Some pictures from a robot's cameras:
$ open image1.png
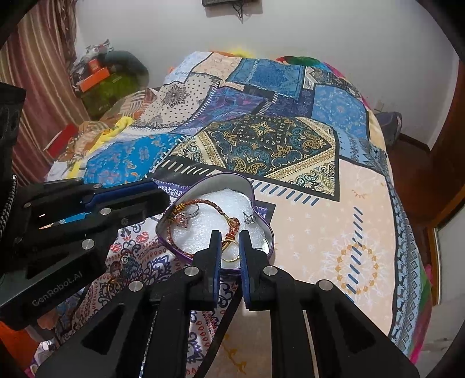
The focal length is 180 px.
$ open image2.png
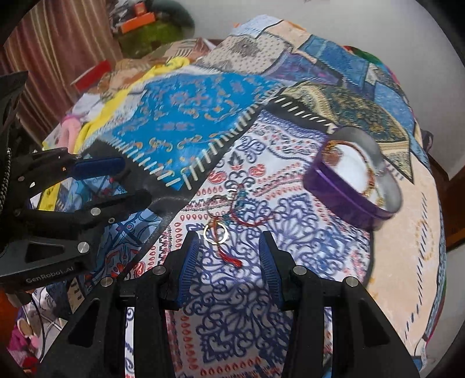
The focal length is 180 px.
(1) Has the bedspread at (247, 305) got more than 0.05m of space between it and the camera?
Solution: Yes.
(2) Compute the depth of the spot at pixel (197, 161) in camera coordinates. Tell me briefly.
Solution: Estimated at 0.165m.
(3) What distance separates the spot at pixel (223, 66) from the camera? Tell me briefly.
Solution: It's 0.408m away.
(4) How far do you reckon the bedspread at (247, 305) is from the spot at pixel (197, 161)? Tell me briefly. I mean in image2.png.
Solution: It comes to 0.128m.
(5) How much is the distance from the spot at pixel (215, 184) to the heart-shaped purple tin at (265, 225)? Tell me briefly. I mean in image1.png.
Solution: Straight line: 0.068m.
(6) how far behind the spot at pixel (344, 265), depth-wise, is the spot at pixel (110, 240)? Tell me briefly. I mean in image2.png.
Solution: Estimated 0.030m.
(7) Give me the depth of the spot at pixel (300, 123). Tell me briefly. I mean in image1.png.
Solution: That's 0.266m.
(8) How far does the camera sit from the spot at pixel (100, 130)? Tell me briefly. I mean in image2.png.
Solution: 0.255m.
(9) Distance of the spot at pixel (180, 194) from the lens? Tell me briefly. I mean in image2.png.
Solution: Its depth is about 0.160m.
